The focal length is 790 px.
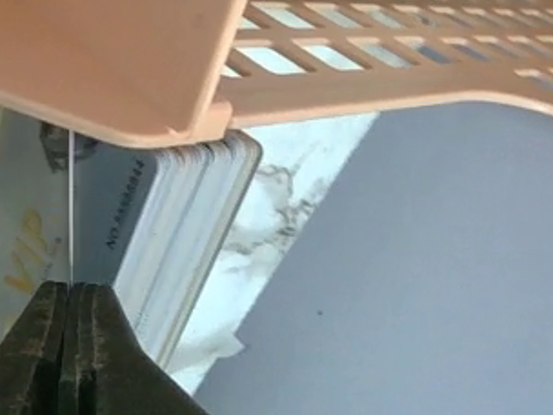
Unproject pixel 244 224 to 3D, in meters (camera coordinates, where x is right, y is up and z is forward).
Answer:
(-0.014, -0.007, 0.334)

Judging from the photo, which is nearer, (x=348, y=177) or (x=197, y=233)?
(x=197, y=233)

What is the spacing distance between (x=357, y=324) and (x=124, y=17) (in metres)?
0.314

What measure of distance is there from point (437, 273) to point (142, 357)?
31.2cm

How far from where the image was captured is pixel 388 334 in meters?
0.414

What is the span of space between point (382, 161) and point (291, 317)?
99mm

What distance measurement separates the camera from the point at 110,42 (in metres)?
0.133

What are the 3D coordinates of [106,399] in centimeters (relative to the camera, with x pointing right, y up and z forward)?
(-1.9, -2.1, 8.6)

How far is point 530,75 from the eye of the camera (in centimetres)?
23.0

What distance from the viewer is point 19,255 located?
8.18 inches

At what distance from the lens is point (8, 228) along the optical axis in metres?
0.209

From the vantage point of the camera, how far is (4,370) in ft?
0.305

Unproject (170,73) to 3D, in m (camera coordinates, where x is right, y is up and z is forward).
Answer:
(-0.017, 0.021, 0.125)

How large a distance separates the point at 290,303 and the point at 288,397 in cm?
5.2

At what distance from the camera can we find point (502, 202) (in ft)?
1.260

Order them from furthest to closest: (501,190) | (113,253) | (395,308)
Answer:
(395,308), (501,190), (113,253)

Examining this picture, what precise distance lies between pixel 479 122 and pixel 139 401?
328 mm

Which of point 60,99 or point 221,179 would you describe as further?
point 221,179

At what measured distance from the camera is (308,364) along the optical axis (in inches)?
17.25

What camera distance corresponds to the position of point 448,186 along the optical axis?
1.306 feet

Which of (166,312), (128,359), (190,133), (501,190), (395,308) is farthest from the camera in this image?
(395,308)

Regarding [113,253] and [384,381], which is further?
[384,381]

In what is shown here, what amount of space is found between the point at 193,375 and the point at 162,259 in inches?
8.05
